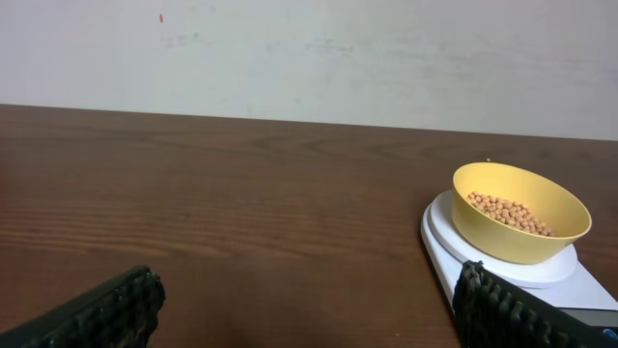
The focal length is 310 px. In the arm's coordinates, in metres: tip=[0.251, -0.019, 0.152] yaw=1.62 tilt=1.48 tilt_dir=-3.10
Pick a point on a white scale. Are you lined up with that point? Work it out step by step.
White scale: at (556, 279)
Where the gripper would land if lowered straight down: below the image
Error right in the image ~ 0.229 m
Error up in the image ~ 0.121 m
Image right, in the arm's axes = (cos(yaw), sin(yaw)) = (cos(1.62), sin(1.62)) = (-0.049, 0.999)
Image up, in the arm's axes = (-sin(yaw), cos(yaw)) = (-0.999, -0.049)
Move = error right * image right + error up * image up = 0.229 * (-0.049, 0.999) + 0.121 * (-0.999, -0.049) = (-0.132, 0.223) m
Target = tip + move = (0.251, -0.019) + (-0.132, 0.223) = (0.119, 0.204) m
Distance to move = sqrt((-0.132)**2 + 0.223**2) = 0.259 m
Lined up (within 0.02 m)? 0.259 >= 0.02, so no
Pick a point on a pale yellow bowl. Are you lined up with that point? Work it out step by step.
Pale yellow bowl: at (500, 180)
Where the gripper would land if lowered straight down: below the image
Error right in the image ~ 0.222 m
Error up in the image ~ 0.230 m
Image right, in the arm's axes = (cos(yaw), sin(yaw)) = (cos(1.62), sin(1.62)) = (-0.049, 0.999)
Image up, in the arm's axes = (-sin(yaw), cos(yaw)) = (-0.999, -0.049)
Move = error right * image right + error up * image up = 0.222 * (-0.049, 0.999) + 0.230 * (-0.999, -0.049) = (-0.241, 0.211) m
Target = tip + move = (0.251, -0.019) + (-0.241, 0.211) = (0.010, 0.192) m
Distance to move = sqrt((-0.241)**2 + 0.211**2) = 0.320 m
Lined up (within 0.02 m)? 0.320 >= 0.02, so no
